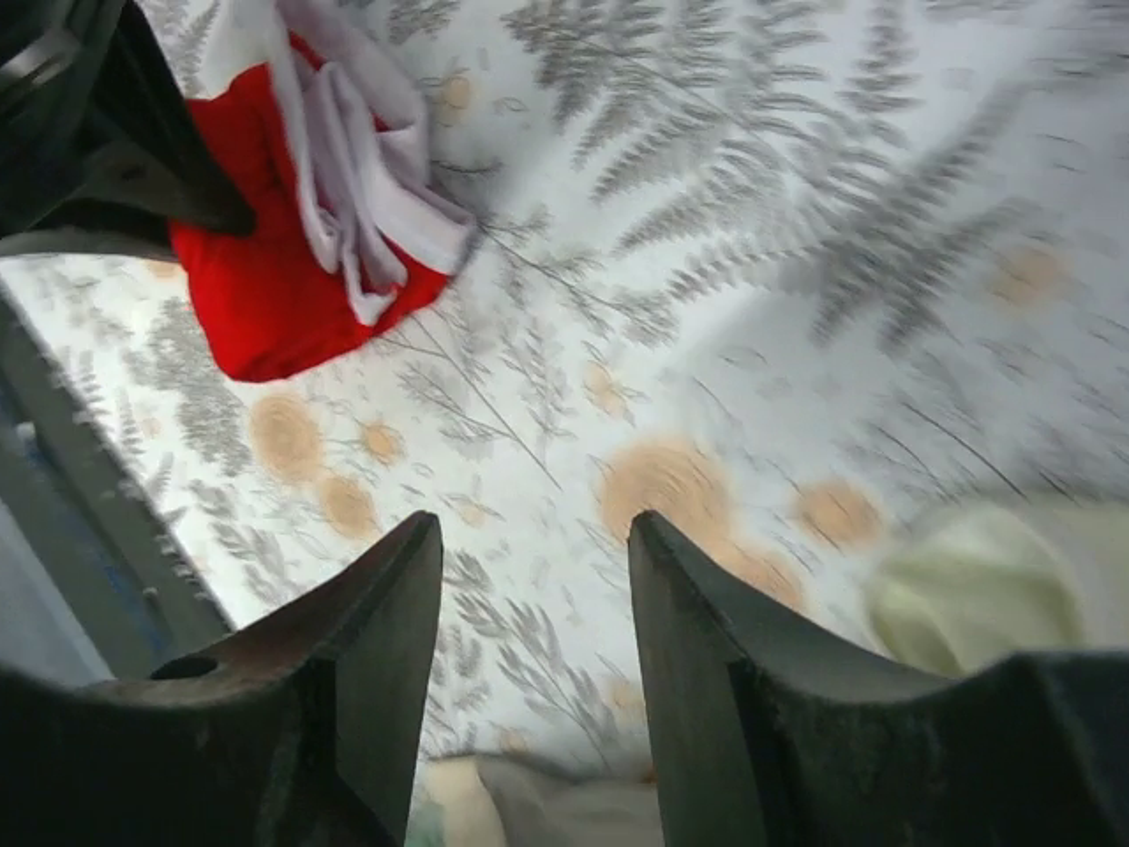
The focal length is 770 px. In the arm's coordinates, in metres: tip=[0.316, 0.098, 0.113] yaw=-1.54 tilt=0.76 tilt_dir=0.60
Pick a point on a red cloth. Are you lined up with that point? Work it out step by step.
Red cloth: at (274, 309)
Spot straight below the gripper: (693, 413)
Error right in the image ~ -0.134 m
Error up in the image ~ 0.031 m
Image right, in the arm's axes = (cos(yaw), sin(yaw)) = (cos(-1.54), sin(-1.54)) = (0.031, -1.000)
Image up, in the arm's axes = (-sin(yaw), cos(yaw)) = (1.000, 0.031)
Move = error right * image right + error up * image up = -0.134 * (0.031, -1.000) + 0.031 * (1.000, 0.031) = (0.027, 0.135) m
Goal = tip + move = (0.316, 0.098) + (0.027, 0.135) = (0.343, 0.233) m
Length of the move = sqrt(0.027**2 + 0.135**2) = 0.138 m
Lined up (within 0.02 m)? 0.138 >= 0.02, so no
